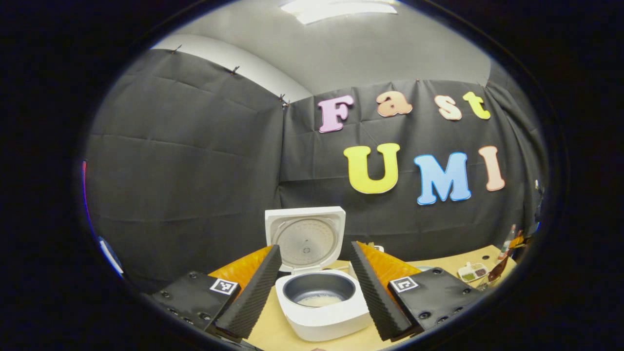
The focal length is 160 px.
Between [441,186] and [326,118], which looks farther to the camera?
[326,118]

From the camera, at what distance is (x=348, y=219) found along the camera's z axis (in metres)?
0.920

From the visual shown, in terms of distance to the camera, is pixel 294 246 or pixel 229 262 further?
pixel 229 262

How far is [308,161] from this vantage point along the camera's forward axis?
1.136 meters

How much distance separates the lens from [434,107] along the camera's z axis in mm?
721

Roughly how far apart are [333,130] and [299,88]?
2.245 meters

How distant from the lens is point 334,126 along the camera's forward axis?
1109 mm

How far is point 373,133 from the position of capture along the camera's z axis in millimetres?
947

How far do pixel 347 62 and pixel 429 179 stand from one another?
2.417 m

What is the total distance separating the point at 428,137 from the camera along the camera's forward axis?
746mm

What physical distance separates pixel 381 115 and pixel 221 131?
107.9cm

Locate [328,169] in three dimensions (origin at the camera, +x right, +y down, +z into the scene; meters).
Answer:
(0.112, -0.059, 1.045)

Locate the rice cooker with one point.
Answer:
[321,311]

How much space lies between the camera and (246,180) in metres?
0.967

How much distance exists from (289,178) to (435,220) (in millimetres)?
1062

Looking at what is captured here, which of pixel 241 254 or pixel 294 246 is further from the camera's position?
pixel 241 254

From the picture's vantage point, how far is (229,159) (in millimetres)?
872

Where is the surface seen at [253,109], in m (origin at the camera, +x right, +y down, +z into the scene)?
(-0.471, -0.610, 1.076)
